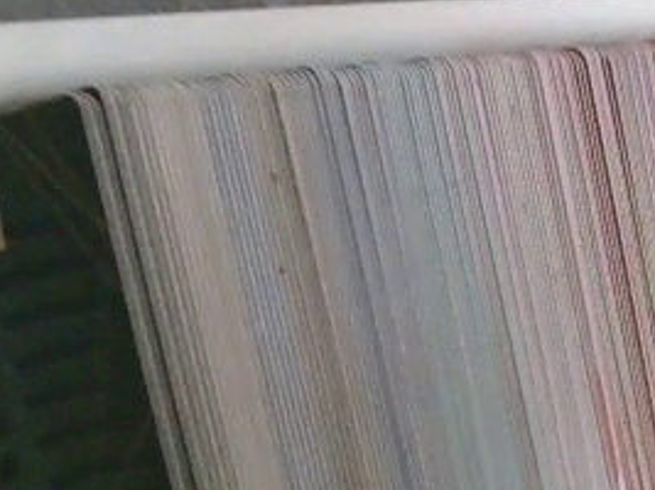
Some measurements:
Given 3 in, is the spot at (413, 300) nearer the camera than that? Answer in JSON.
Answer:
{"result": false}
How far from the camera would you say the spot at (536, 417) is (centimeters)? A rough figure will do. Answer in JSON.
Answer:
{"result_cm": 14}
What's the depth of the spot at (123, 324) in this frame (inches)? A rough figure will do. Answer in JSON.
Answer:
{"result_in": 4}
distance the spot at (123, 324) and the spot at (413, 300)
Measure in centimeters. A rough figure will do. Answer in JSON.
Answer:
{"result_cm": 4}
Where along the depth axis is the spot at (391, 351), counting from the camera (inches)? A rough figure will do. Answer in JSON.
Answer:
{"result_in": 5}
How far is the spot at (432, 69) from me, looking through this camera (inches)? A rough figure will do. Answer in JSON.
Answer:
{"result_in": 5}
